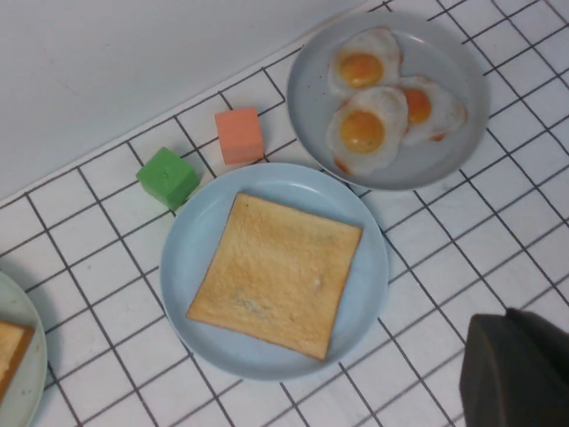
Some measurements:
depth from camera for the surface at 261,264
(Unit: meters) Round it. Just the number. 0.44
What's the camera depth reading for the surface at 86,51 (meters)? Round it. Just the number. 0.39
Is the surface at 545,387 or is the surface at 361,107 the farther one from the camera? surface at 361,107
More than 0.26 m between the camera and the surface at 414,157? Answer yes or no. Yes.
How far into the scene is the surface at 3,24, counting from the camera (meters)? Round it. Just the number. 0.33
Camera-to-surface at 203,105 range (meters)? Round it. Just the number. 0.51
